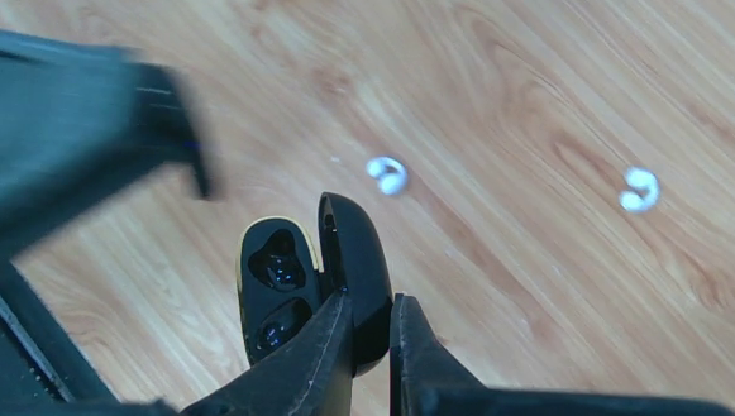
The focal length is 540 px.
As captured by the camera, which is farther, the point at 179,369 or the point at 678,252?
the point at 179,369

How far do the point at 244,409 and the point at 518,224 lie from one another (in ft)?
1.052

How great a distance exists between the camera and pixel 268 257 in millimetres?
159

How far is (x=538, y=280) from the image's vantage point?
0.362 metres

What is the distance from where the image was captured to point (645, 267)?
35.3 centimetres

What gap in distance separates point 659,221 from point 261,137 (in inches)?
11.23

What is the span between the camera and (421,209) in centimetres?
38.1

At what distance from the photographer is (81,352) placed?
15.95 inches

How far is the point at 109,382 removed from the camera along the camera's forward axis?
39.8 centimetres

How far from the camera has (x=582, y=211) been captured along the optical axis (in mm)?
364

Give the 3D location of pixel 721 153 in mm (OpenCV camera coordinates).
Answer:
(238, -36, 356)

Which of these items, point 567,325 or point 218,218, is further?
point 218,218

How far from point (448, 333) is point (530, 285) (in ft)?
0.213

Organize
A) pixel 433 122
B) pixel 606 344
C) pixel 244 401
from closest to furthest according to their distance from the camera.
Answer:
pixel 244 401
pixel 606 344
pixel 433 122

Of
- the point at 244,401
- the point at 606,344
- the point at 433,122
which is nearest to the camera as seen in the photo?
the point at 244,401

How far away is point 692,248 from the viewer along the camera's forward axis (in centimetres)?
35.0

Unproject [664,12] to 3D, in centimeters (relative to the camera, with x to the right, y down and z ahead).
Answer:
(20.6, -13.6, 37.5)

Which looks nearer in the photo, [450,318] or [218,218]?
[450,318]

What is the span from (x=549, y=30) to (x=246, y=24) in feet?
0.733

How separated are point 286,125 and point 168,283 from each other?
0.145 meters

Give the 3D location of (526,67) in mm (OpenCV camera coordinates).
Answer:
(112, -98, 384)

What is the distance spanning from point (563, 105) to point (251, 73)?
228 millimetres

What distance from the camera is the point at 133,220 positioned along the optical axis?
41.3 centimetres
